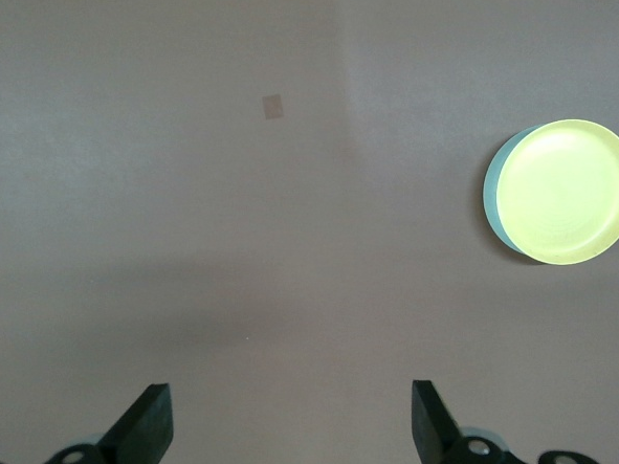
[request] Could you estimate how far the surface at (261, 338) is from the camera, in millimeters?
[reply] I'd say 569mm.
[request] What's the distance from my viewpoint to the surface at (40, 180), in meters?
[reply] Roughly 0.546m from the viewpoint.
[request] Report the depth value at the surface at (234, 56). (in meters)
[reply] Around 0.523m.
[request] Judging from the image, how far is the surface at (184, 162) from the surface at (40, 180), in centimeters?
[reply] I'd say 19.5cm.
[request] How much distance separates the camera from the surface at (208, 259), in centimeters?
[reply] The depth is 55.6cm.
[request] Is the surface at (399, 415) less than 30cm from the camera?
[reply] no
